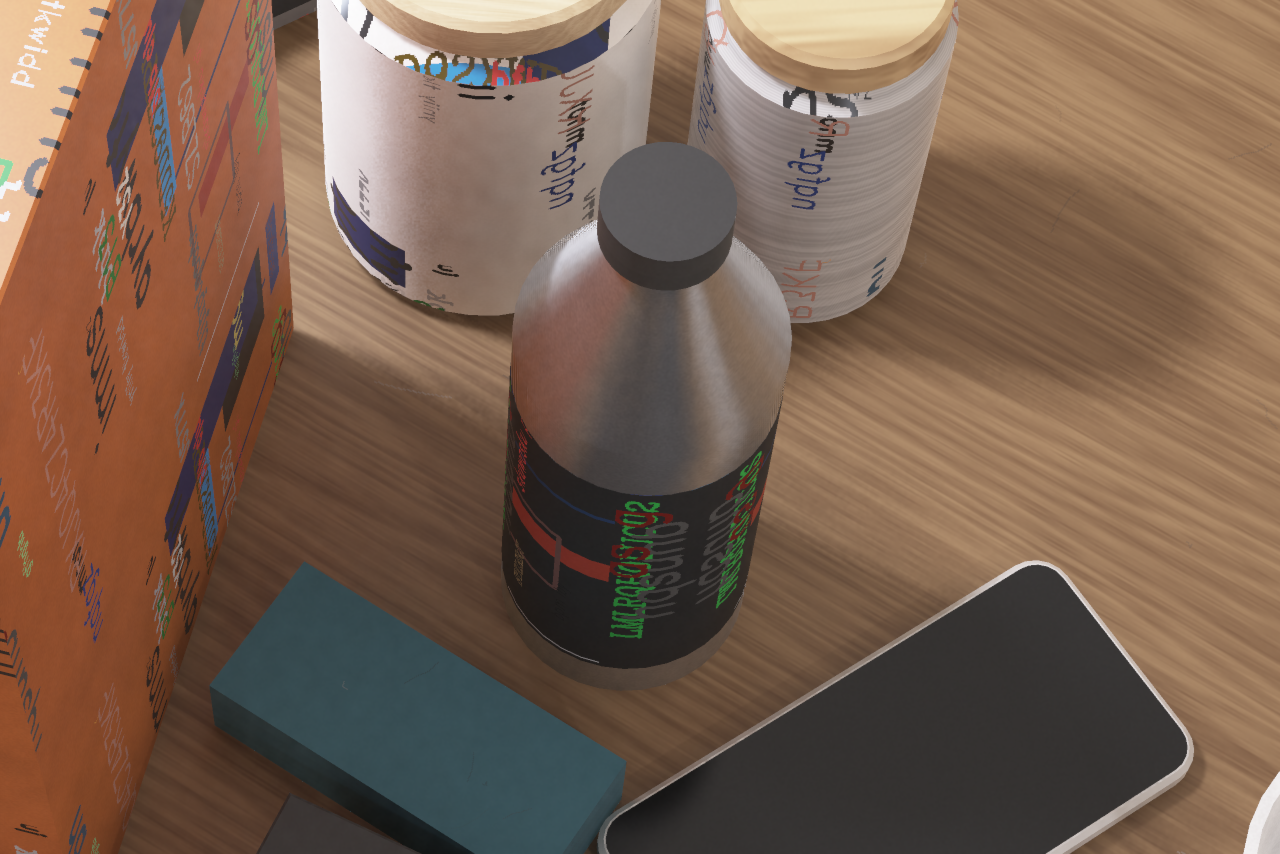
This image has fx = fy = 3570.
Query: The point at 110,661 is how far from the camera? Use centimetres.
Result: ~83.6 centimeters
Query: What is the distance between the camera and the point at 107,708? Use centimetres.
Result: ~84.6 centimeters
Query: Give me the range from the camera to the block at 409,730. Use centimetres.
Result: ~89.9 centimeters
